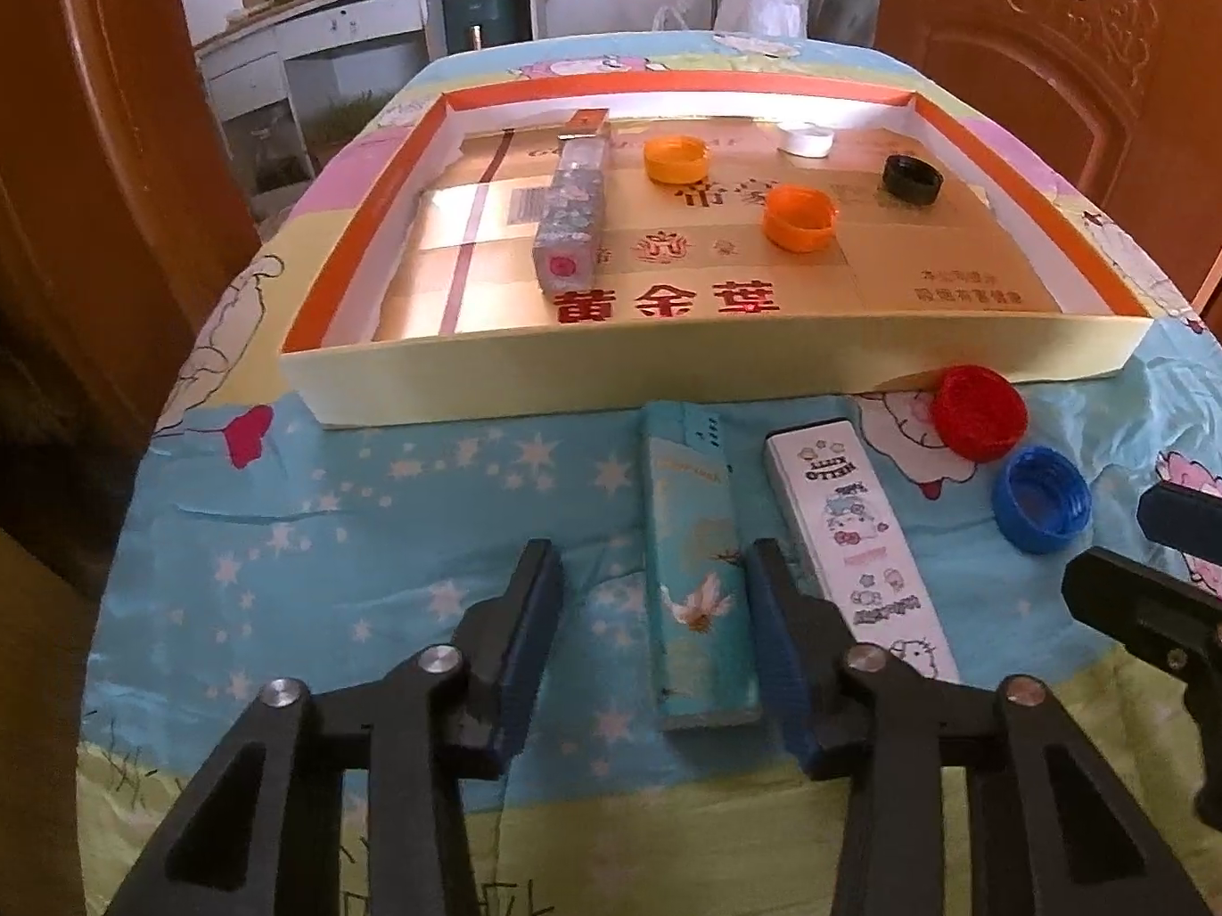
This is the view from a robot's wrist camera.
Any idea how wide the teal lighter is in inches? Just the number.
0.8

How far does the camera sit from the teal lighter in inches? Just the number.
4.0

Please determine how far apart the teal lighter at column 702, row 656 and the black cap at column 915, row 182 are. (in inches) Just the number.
9.5

